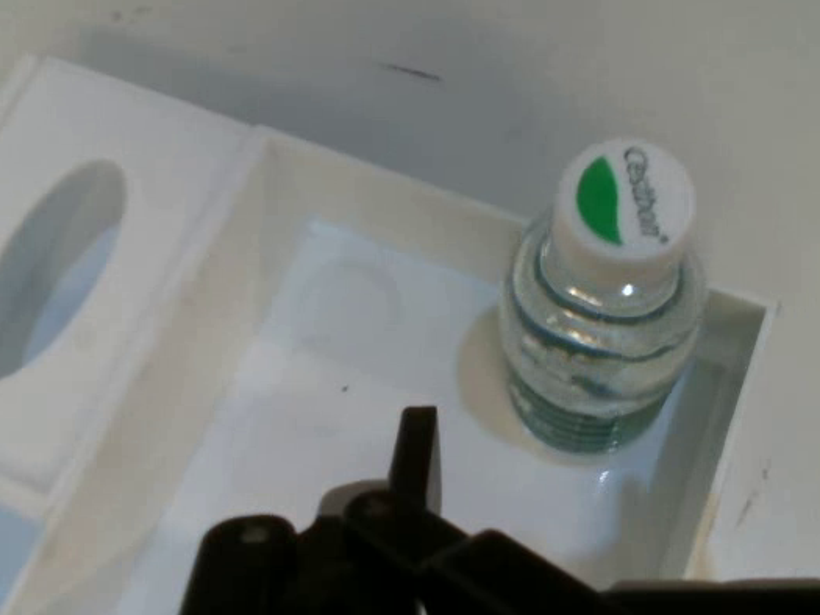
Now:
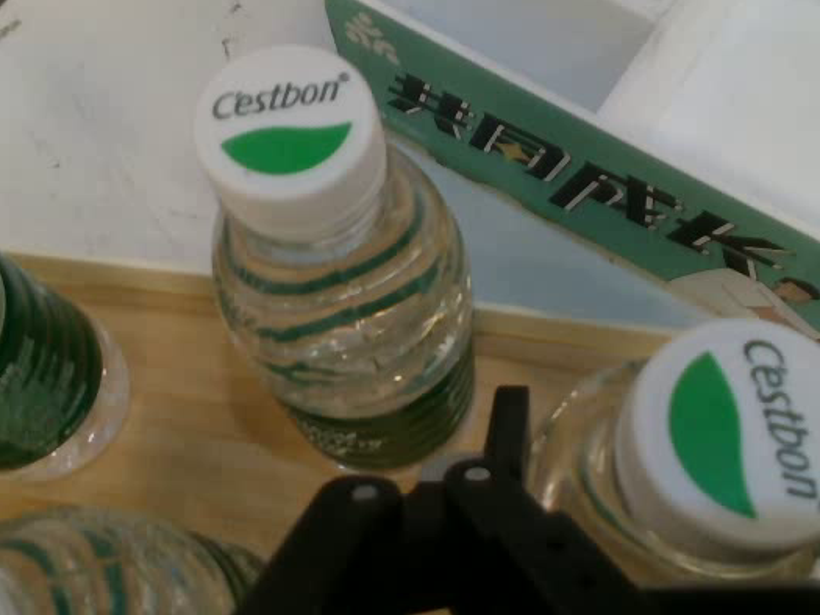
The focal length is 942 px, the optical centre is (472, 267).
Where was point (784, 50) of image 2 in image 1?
[286, 410]
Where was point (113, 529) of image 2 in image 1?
out of view
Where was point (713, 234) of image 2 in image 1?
out of view
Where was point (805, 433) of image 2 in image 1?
moved
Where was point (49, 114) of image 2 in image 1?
out of view
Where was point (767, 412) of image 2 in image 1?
moved
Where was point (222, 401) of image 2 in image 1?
out of view
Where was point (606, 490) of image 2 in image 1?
moved
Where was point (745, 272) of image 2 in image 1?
out of view
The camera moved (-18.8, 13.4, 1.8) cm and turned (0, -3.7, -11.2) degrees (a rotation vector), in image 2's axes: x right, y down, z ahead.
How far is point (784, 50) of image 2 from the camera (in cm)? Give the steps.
Match in image 1: (286, 410)
Lens distortion: small
Without the rotation = (286, 410) rotated by (0, 3.7, 11.2) degrees = (324, 376)
Disparity in x = 324 - 784 = -460 px
Pixels from centre = 324 - 472 = -148 px
Depth = (focal length * move right - pixels from centre * move ahead) / disparity = (942 * (-18.8) - (-148) * 1.8) / (-460) = (-17709.6 - (-266.4)) / (-460) = -17443.2 / (-460) = 37.9 cm
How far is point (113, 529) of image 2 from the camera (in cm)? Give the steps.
Match in image 1: out of view, so can't triangulate
Depth: about 19.1 cm
